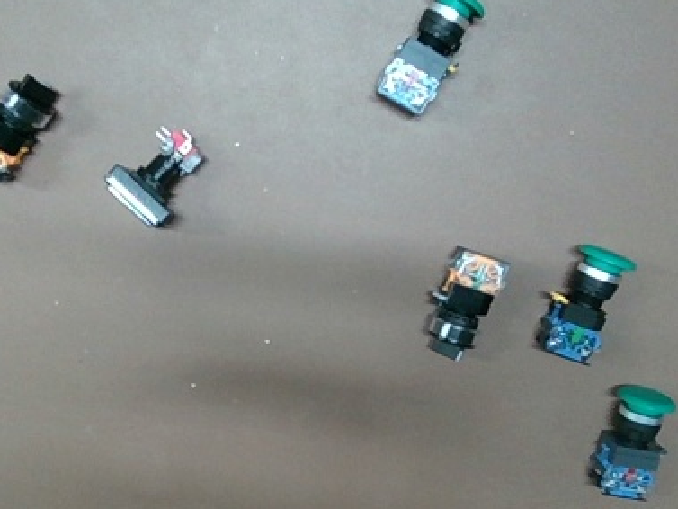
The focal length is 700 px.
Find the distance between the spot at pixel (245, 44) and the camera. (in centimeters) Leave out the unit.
49.0

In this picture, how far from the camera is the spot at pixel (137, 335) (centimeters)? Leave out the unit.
51.7

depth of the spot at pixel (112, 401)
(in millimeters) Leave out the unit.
524

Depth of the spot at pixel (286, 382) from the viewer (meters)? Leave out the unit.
0.526

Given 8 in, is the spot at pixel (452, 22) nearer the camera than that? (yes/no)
no

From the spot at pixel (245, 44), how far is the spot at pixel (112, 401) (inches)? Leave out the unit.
11.2

